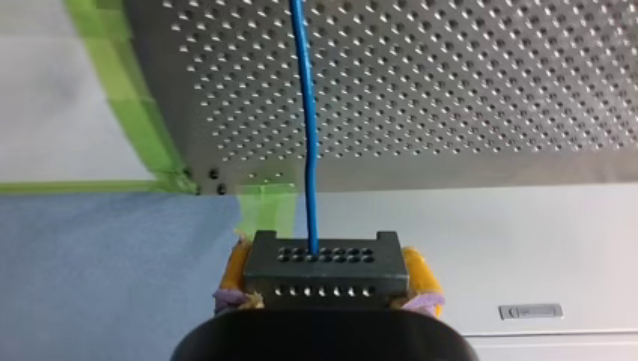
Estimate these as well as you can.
camera-to-table @ (489, 91) distance (millimetres) ... 400
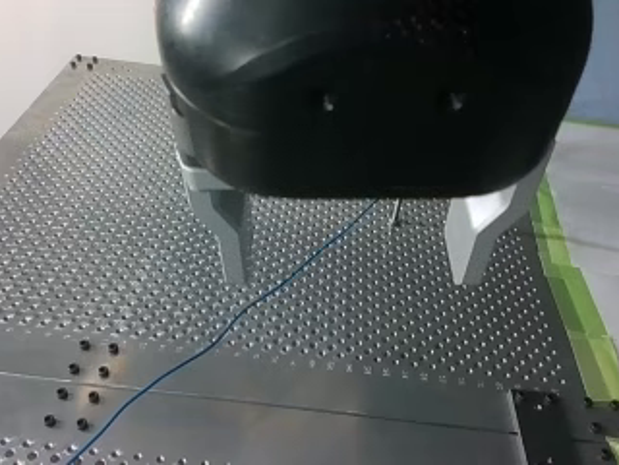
camera-to-spot at pixel (407, 419) distance (millimetres) ... 578
